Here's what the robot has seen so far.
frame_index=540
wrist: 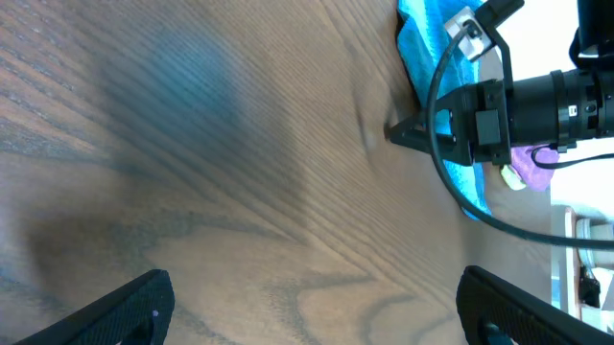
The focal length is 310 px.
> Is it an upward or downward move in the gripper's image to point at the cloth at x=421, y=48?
Up, in its own frame.
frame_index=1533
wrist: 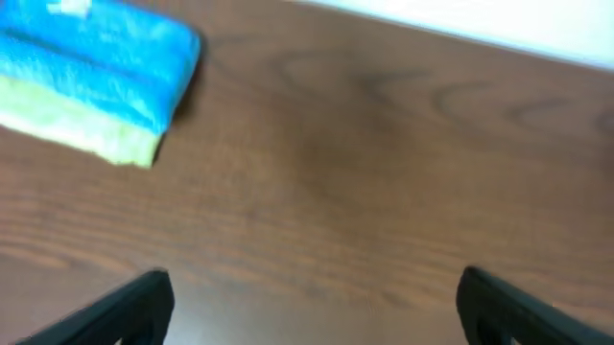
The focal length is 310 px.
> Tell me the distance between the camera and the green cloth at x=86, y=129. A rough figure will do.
I'd say 284 mm.
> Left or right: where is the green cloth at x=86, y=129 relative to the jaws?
Should be left.
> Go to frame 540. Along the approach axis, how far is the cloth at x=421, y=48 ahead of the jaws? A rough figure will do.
Approx. 292 mm.
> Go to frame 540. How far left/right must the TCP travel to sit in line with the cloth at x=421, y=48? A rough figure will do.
Just about 122 mm right.
